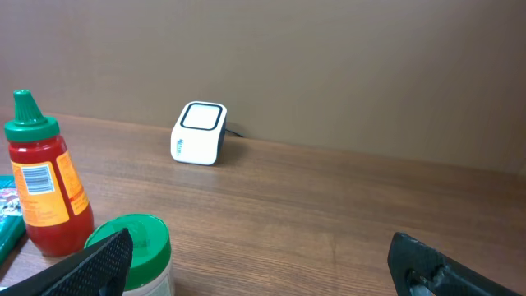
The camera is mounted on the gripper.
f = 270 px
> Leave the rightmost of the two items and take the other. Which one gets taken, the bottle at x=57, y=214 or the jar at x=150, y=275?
the bottle
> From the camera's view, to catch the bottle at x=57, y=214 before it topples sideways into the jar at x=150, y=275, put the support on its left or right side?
right
